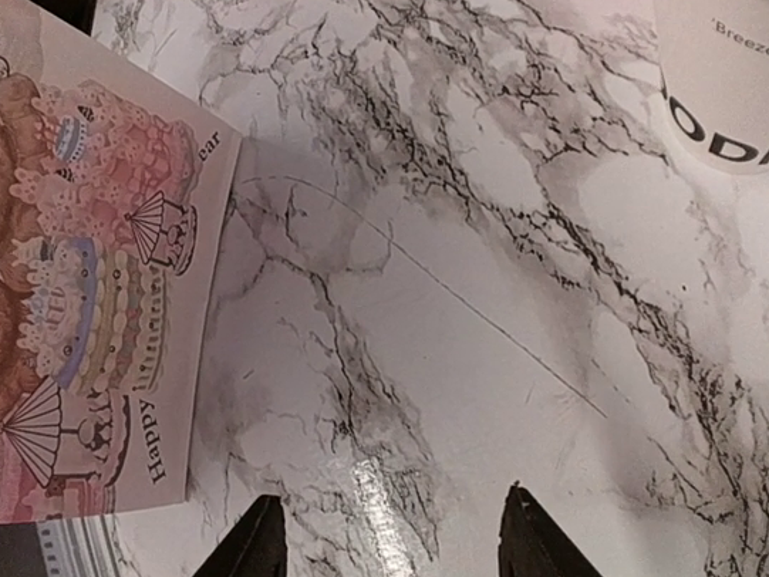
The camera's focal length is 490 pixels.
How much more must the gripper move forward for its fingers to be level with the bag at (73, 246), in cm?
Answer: 10.0 centimetres
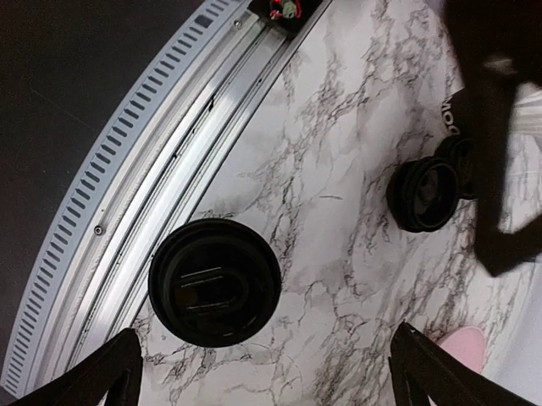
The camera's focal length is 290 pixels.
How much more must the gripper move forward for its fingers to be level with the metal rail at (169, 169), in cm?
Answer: 20.7 centimetres
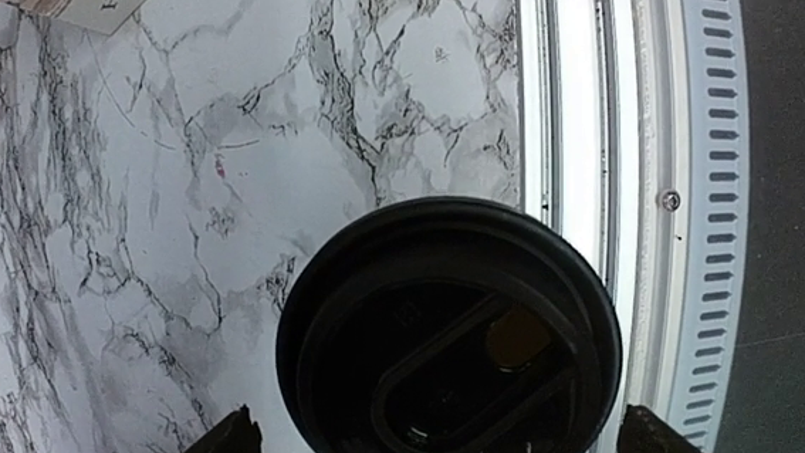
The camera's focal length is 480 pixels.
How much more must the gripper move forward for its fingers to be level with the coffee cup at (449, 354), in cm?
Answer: 1.5 centimetres
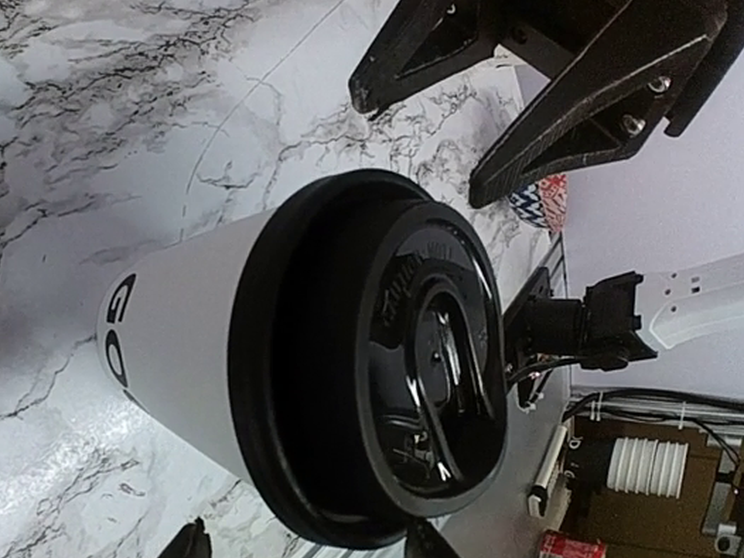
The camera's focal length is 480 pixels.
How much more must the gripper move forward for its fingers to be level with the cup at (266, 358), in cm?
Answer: 0.7 centimetres
